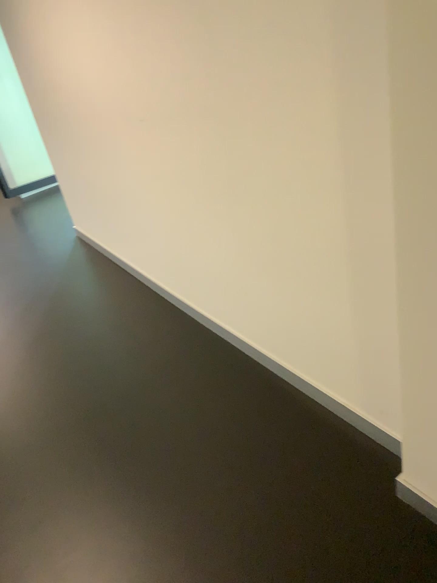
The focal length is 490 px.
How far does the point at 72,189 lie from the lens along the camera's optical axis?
3.76 metres

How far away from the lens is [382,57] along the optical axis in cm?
105

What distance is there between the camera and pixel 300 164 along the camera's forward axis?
1.44 meters

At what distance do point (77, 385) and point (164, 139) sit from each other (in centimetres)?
124

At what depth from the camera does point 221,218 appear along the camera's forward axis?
1.99 metres

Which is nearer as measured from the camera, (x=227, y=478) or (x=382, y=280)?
(x=382, y=280)

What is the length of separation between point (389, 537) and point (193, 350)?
1.27m

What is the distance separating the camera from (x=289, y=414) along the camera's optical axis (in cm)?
192

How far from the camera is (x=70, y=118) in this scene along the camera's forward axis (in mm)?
3070

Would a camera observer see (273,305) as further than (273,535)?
Yes

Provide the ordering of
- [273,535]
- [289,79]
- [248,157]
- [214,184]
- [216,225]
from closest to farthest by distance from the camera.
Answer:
[289,79]
[273,535]
[248,157]
[214,184]
[216,225]

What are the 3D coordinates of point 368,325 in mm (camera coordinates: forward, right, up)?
(1498, 461, -110)

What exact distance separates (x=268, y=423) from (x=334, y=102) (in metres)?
1.21

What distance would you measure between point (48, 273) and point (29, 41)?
158 centimetres

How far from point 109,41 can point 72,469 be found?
1.83m

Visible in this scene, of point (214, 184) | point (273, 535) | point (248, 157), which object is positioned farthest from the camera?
point (214, 184)

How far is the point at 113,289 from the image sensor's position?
10.6ft

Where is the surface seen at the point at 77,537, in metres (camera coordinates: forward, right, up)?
(1.63, -0.48, -0.83)

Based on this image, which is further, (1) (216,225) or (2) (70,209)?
(2) (70,209)

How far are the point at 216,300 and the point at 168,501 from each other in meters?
0.96

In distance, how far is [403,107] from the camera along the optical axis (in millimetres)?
937

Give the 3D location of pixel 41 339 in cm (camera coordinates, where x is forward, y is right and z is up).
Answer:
(284, -104, -29)

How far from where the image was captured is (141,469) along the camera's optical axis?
1.83m
